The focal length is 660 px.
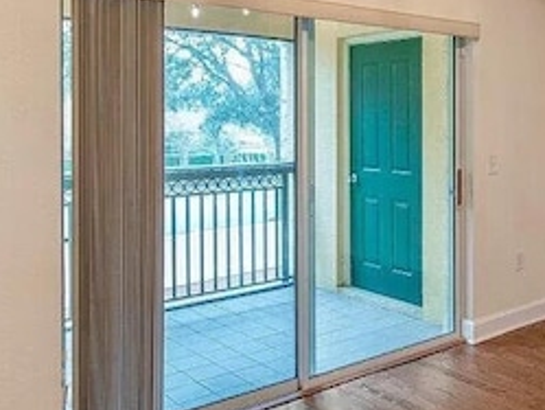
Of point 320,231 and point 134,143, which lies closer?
point 134,143

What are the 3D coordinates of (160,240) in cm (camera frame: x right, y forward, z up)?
(-46, 299, -14)

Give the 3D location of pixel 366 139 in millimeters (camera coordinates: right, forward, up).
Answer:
(661, 4497, 457)

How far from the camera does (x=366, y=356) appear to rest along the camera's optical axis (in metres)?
3.93

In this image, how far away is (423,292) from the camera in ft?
14.6

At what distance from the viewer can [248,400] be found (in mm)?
3430

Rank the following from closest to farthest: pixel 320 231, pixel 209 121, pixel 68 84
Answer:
pixel 68 84 < pixel 209 121 < pixel 320 231

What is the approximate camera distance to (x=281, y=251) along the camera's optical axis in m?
3.63

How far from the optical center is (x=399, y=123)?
4424 mm

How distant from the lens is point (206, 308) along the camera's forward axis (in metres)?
3.64

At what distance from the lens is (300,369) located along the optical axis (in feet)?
11.7

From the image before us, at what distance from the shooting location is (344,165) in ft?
14.4

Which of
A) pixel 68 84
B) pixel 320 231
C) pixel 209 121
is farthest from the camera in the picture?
pixel 320 231

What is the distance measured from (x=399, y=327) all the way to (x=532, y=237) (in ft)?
3.69

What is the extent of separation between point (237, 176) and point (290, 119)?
0.40 metres

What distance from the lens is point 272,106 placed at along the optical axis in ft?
11.2

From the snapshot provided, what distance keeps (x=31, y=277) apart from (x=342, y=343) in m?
2.00

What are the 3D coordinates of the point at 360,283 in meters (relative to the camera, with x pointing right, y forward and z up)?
(0.64, 4.76, -0.55)

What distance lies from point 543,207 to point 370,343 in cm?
158

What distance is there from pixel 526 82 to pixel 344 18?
1.63 m

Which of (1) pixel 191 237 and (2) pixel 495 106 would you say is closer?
(1) pixel 191 237

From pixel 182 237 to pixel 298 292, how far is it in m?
0.67

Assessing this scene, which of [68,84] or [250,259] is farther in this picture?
[250,259]
